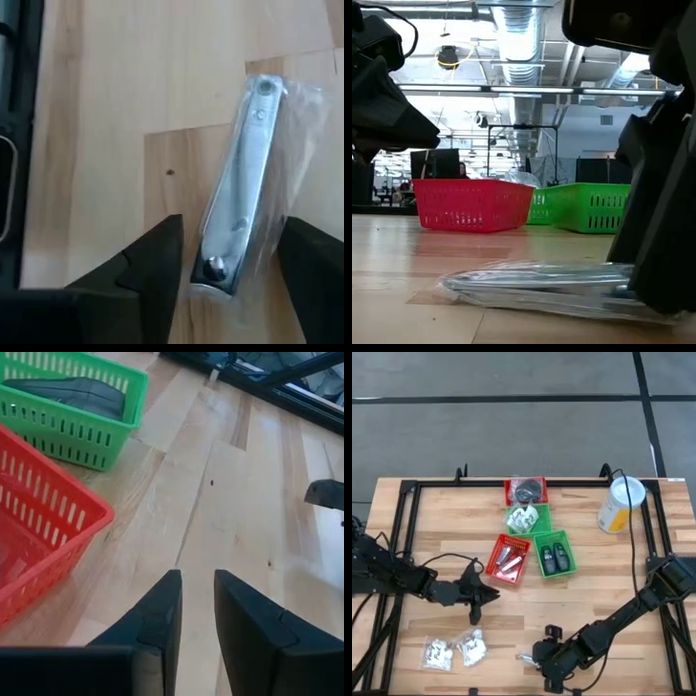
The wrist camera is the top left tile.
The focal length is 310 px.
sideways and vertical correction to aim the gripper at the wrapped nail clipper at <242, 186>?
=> right by 0.0 inches, up by 0.9 inches
